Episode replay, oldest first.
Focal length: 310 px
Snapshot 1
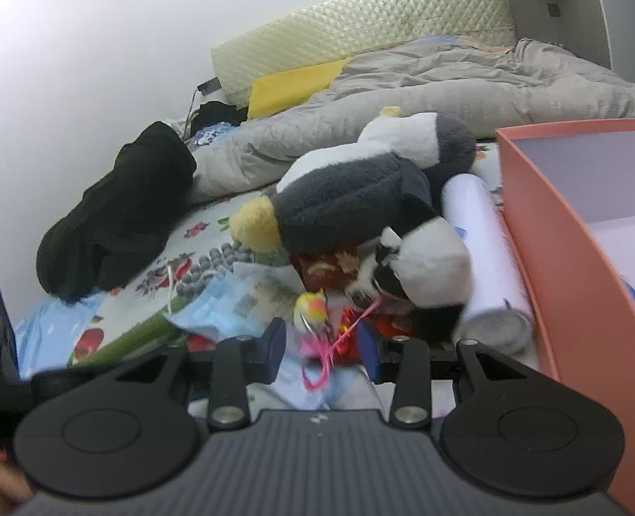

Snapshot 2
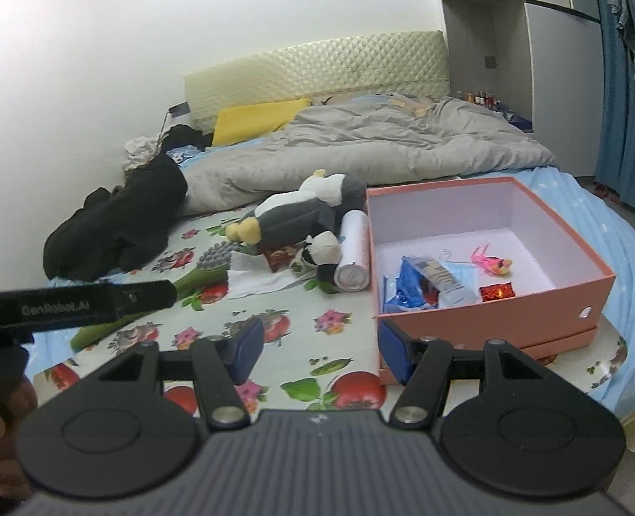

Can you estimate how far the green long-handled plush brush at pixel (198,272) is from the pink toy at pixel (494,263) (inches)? about 21.8 in
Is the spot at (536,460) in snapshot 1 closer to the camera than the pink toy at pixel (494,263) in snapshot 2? yes
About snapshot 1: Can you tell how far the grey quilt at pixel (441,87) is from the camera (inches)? about 18.5 in
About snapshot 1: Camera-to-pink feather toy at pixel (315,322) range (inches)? about 9.0 in
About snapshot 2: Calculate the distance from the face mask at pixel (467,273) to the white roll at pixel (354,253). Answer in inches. about 7.8 in
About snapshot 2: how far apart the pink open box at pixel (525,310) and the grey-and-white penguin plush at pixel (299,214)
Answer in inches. about 16.6 in
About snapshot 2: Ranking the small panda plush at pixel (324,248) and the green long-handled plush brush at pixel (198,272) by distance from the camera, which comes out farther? the green long-handled plush brush
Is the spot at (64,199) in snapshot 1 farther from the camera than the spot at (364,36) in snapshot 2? no
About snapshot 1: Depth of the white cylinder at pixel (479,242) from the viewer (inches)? about 8.6 in
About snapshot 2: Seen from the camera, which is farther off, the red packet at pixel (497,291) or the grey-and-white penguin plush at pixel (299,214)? the grey-and-white penguin plush
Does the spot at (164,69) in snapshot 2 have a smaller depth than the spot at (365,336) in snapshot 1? no
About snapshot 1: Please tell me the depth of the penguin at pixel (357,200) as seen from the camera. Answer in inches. about 10.2 in
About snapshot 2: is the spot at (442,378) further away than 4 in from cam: no
